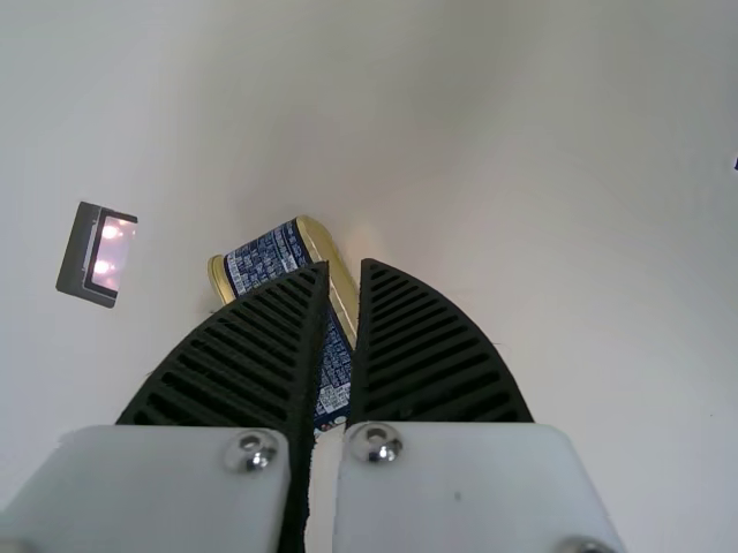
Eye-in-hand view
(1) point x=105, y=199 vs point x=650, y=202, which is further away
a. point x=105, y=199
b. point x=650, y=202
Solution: a. point x=105, y=199
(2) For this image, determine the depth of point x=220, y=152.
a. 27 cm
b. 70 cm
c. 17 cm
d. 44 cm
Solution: a. 27 cm
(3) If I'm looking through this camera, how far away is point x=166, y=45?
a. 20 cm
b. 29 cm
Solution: b. 29 cm
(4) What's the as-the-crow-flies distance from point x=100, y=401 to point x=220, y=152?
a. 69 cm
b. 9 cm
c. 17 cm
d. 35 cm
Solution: c. 17 cm
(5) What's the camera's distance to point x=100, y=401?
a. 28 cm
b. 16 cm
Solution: a. 28 cm
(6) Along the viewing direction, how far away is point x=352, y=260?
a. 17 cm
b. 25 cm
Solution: b. 25 cm
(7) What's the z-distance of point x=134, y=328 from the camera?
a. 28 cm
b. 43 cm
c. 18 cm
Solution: a. 28 cm
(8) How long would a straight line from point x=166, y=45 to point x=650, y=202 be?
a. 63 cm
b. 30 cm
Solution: b. 30 cm
